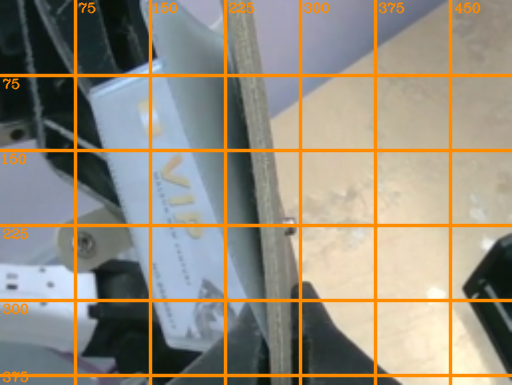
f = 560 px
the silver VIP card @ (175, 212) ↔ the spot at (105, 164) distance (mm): 67
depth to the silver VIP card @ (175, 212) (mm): 176
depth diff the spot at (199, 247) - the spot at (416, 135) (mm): -438
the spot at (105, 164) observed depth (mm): 229
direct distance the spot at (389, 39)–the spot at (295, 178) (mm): 258
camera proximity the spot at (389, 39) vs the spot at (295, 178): spot at (295, 178)
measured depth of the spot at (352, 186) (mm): 614
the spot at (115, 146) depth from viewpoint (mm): 186
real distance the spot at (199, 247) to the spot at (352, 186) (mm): 459
